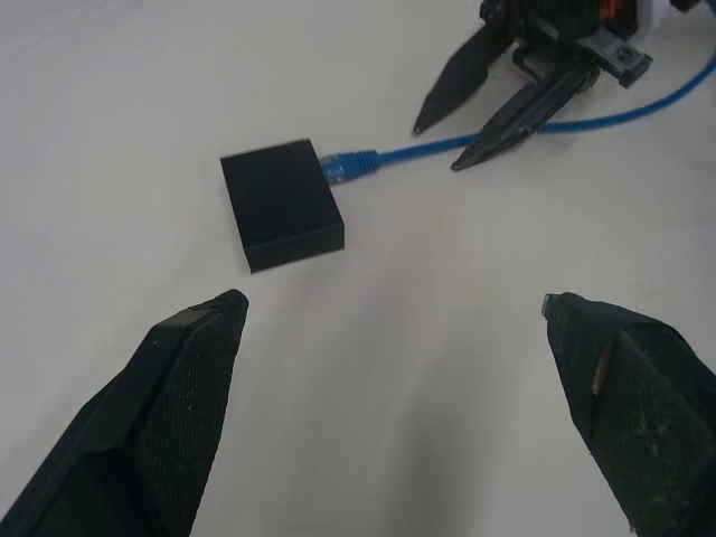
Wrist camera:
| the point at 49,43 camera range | 26cm |
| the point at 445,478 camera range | 15cm |
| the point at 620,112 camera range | 24cm |
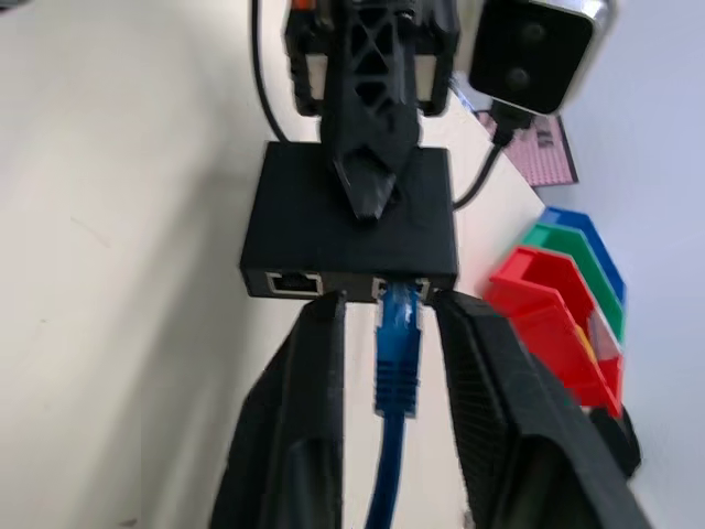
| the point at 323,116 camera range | 13cm |
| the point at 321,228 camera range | 12cm |
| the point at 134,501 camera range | 17cm |
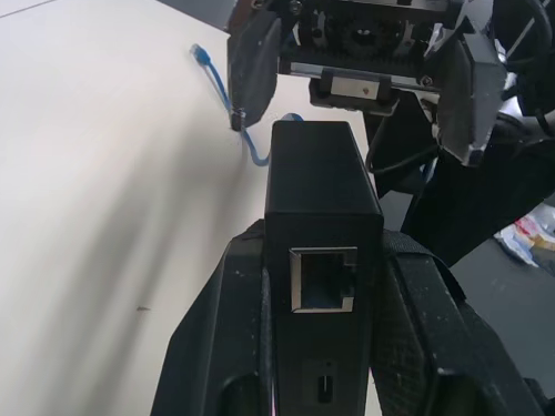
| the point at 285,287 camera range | 8cm |
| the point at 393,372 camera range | 7cm |
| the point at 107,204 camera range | 26cm |
